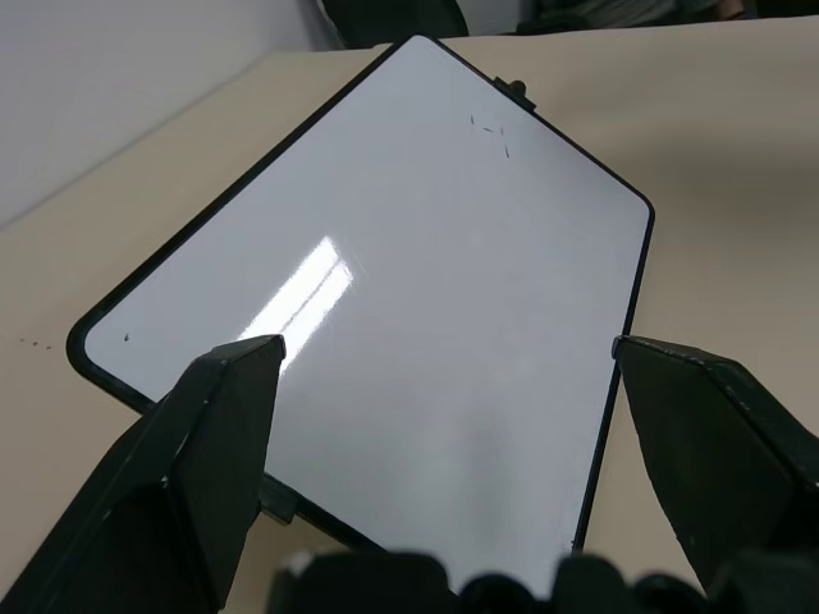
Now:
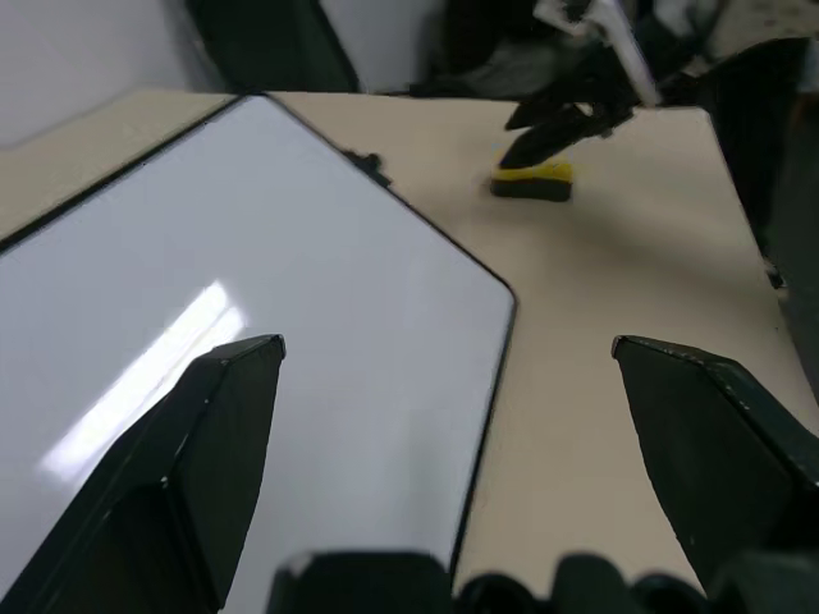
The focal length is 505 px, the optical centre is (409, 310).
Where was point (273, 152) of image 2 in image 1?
[431, 87]
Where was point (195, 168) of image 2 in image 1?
[373, 103]
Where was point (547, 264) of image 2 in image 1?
[683, 182]
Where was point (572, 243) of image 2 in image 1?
[710, 161]
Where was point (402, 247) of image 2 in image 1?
[547, 167]
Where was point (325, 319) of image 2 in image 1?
[489, 226]
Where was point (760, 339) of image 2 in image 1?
out of view
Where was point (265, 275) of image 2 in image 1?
[438, 190]
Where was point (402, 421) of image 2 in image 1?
[559, 312]
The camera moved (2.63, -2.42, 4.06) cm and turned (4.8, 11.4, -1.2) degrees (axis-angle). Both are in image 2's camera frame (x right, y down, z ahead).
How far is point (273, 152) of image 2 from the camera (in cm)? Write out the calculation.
In image 1: (431, 87)
Lens distortion: small
Corrected for the turn = (431, 87) rotated by (-4.8, -11.4, 1.2) degrees = (335, 133)
Shift in x = 335 − 273 = 62 px
Pixels from centre = 335 − 409 = -74 px
Depth = (focal length × move right − pixels from centre × move ahead) / shift = (505 × 2.63 − (-74) × 4.06) / 62 = (1328.15 − (-300.44)) / 62 = 1628.59 / 62 = 26.3 cm
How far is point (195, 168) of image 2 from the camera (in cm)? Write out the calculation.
In image 1: (373, 103)
Lens distortion: small
Corrected for the turn = (373, 103) rotated by (-4.8, -11.4, 1.2) degrees = (276, 143)
Shift in x = 276 − 195 = 81 px
Pixels from centre = 276 − 409 = -133 px
Depth = (focal length × move right − pixels from centre × move ahead) / shift = (505 × 2.63 − (-133) × 4.06) / 81 = (1328.15 − (-539.98)) / 81 = 1868.13 / 81 = 23.1 cm
